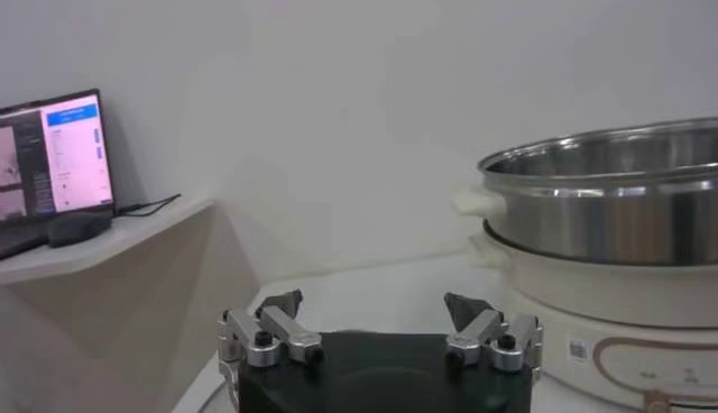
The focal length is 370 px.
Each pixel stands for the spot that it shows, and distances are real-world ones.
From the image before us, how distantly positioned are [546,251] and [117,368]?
3.358 ft

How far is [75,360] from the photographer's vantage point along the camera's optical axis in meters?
0.913

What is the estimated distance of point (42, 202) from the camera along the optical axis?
29.38 inches

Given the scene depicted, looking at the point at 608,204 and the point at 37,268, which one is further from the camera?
the point at 37,268

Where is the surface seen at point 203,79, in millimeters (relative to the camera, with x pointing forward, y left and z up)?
(718, 308, 252)

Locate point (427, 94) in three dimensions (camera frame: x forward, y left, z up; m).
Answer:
(0.680, -0.124, 0.208)

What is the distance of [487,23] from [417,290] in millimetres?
478

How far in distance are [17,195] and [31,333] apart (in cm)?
38.5

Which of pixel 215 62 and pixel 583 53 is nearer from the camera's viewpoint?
pixel 583 53

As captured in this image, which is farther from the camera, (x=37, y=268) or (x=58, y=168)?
(x=58, y=168)

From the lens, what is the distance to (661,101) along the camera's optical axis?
0.630m

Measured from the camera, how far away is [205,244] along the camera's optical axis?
0.800 meters

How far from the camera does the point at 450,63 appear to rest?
0.663m

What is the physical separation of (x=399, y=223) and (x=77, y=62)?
0.728 metres

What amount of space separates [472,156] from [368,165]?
7.83 inches

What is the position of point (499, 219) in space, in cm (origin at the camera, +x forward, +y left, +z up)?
(37.8, -14.3, -1.2)

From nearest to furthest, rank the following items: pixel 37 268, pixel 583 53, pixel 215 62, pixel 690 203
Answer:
pixel 690 203 → pixel 37 268 → pixel 583 53 → pixel 215 62

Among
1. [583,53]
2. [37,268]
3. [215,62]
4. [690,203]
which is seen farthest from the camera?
[215,62]

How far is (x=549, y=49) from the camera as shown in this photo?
63.7cm

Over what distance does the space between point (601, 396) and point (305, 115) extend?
2.008 ft

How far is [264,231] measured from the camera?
779 mm

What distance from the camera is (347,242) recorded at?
0.764m

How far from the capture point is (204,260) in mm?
810
